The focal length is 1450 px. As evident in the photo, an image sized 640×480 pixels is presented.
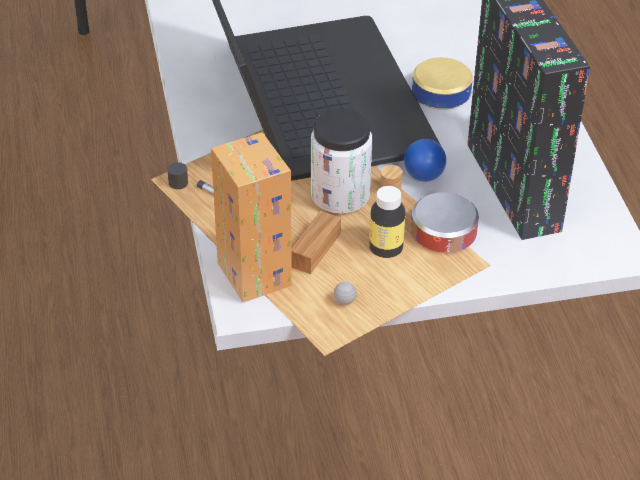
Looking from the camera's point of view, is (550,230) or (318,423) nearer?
(550,230)

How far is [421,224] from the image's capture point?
71.78 inches

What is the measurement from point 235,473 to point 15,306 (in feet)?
2.110

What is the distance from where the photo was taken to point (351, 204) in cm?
187.2

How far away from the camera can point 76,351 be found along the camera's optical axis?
2936mm

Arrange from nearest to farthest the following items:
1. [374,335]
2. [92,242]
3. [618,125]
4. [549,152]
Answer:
1. [549,152]
2. [374,335]
3. [92,242]
4. [618,125]

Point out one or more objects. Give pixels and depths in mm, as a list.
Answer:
- cap [177,175]: 1903 mm
- laptop [326,81]: 2074 mm

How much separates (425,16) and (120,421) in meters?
1.061

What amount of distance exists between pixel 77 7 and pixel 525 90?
2154 mm

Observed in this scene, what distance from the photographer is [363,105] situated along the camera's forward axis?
2.034 meters

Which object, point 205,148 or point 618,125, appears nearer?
point 205,148

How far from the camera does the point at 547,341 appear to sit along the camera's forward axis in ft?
9.728

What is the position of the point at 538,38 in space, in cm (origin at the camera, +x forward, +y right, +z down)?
(172.2, 26.0, -24.0)

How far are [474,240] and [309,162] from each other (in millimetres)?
255

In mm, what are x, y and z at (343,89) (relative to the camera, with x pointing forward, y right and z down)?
(2059, 33, -214)

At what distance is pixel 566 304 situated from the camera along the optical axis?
3.042 m

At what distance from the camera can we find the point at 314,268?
1.810 meters

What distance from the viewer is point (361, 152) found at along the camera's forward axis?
1.821 m
